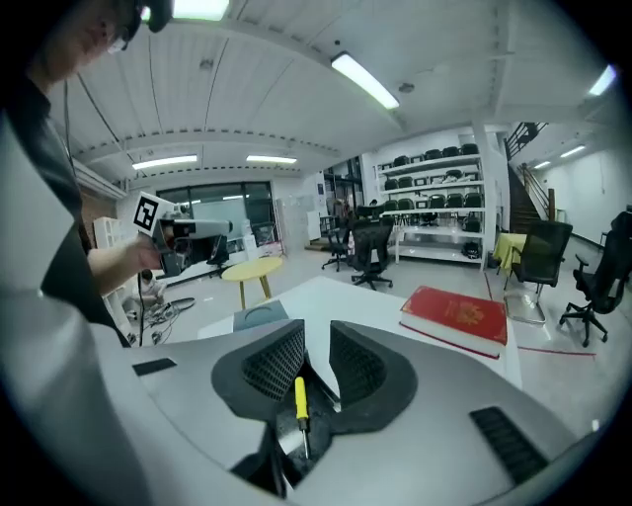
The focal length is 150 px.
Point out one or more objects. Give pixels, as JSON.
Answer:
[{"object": "screwdriver", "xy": [300, 400]}]

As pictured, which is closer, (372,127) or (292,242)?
(372,127)

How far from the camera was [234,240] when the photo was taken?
179.76 inches

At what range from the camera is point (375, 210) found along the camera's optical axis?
5.118 ft

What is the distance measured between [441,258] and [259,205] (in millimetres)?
5426

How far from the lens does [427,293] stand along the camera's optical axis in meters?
0.40

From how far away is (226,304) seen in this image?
2.19 m

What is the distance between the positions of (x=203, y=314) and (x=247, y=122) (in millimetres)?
3288

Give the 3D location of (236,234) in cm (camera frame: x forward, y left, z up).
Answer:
(462.3, 270.8, 44.7)

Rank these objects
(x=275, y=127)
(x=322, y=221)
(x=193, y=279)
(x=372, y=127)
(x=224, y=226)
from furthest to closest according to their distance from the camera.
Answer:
(x=322, y=221), (x=193, y=279), (x=372, y=127), (x=275, y=127), (x=224, y=226)

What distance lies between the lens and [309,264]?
11.838ft

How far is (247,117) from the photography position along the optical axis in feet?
6.13

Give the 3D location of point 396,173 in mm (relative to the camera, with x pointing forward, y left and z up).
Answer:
(2803, -1687, 1602)

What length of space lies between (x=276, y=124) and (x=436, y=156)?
2975 millimetres

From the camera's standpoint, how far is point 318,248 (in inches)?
188.95

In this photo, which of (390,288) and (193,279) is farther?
(193,279)

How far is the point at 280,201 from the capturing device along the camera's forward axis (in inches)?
186.48

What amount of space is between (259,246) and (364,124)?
183.21 inches
